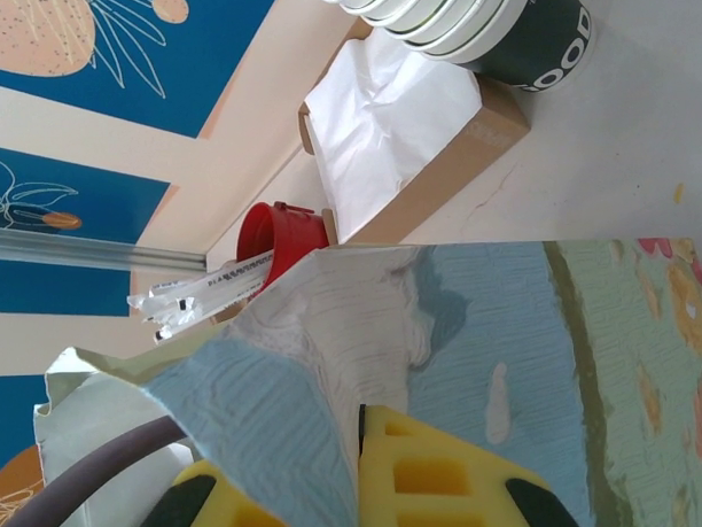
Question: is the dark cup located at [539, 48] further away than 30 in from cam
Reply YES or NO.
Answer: NO

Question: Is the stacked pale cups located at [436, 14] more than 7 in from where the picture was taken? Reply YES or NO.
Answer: YES

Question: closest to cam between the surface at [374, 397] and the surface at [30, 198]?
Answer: the surface at [374, 397]

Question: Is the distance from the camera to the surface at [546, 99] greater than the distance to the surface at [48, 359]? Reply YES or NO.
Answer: NO

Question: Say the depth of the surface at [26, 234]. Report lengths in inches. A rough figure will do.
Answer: approx. 32 in

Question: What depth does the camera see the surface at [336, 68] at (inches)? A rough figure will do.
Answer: approx. 19 in

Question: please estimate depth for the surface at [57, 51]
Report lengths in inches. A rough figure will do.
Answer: approx. 19 in

